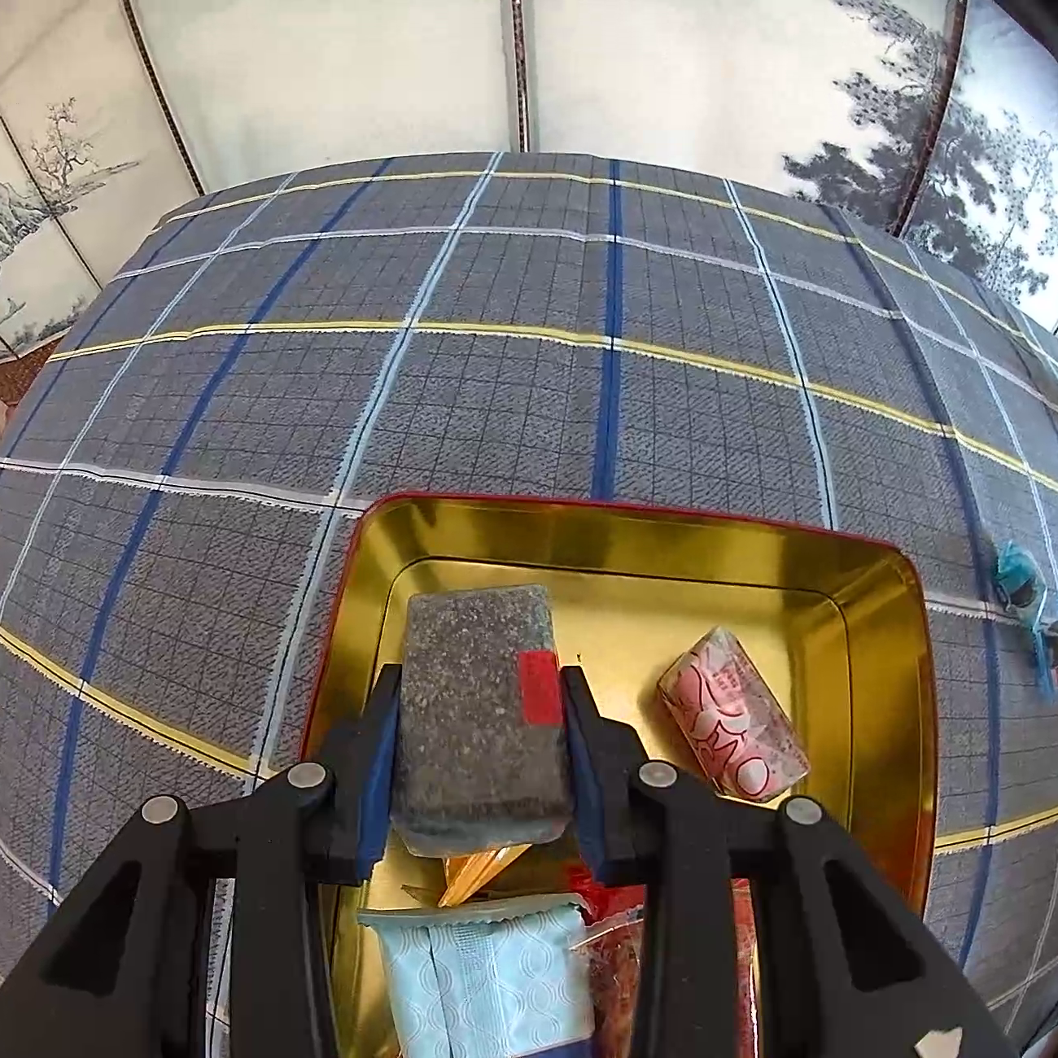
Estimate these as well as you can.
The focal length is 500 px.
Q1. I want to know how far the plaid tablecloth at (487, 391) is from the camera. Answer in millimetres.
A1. 215 mm

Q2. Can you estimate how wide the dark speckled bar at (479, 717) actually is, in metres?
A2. 0.034 m

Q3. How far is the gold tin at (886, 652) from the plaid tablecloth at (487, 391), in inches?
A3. 7.6 in

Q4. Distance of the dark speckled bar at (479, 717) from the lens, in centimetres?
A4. 9.9 cm

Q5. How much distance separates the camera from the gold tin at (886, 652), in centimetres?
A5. 12.6 cm

